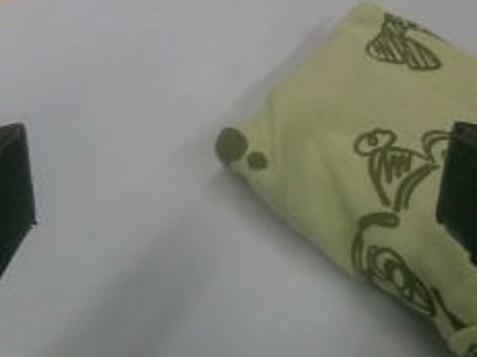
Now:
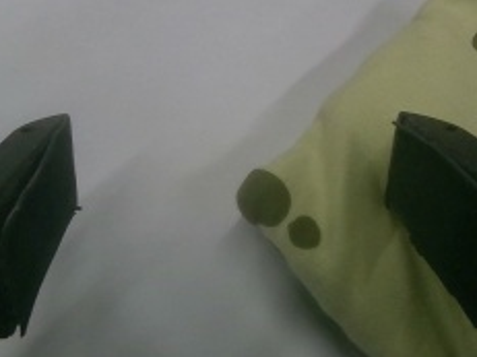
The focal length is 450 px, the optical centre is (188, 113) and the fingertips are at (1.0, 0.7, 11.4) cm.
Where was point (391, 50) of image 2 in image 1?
[311, 57]
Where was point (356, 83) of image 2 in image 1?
[287, 77]
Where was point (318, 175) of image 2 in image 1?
[266, 130]
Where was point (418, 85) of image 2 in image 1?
[327, 77]
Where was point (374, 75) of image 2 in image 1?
[299, 72]
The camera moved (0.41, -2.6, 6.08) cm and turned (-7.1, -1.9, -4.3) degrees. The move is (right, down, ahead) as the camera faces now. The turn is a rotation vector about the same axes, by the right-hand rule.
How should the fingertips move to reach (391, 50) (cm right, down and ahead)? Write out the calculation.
In image 1: (311, 57)
Lens distortion: small
Corrected for the turn = (311, 57) rotated by (7.1, 1.9, 4.3) degrees = (336, 9)
Parallax in x = 336 - 391 = -55 px
Pixels from centre = 336 - 188 = 148 px
Depth = (focal length * move right - pixels from centre * move ahead) / parallax = (450 * 0.41 - 148 * 6.08) / (-55) = (184.5 - 899.84) / (-55) = -715.34 / (-55) = 13.0 cm
Right of the camera = (x - centre x) * depth / focal length = (391 - 188) * 13.0 / 450 = 5.9 cm
Down from the camera = (y - centre y) * depth / focal length = (50 - 113) * 13.0 / 450 = -1.8 cm
Offset = (right, down, depth) - fingertips = (5.9, -1.8, 13.0) - (1.0, 0.7, 11.4) = (4.9, -2.5, 1.6) cm
Between the fingers? no
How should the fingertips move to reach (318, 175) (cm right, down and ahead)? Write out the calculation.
In image 1: (266, 130)
Lens distortion: small
Corrected for the turn = (266, 130) rotated by (7.1, 1.9, 4.3) degrees = (282, 81)
Parallax in y = 81 - 175 = -94 px
Pixels from centre = 81 - 113 = -32 px
Depth = (focal length * move down - pixels from centre * move ahead) / parallax = (450 * (-2.6) - (-32) * 6.08) / (-94) = (-1170 - (-194.56)) / (-94) = -975.44 / (-94) = 10.4 cm
Right of the camera = (x - centre x) * depth / focal length = (318 - 188) * 10.4 / 450 = 3.0 cm
Down from the camera = (y - centre y) * depth / focal length = (175 - 113) * 10.4 / 450 = 1.4 cm
Offset = (right, down, depth) - fingertips = (3.0, 1.4, 10.4) - (1.0, 0.7, 11.4) = (2.0, 0.7, -1.0) cm
Between the fingers? maybe
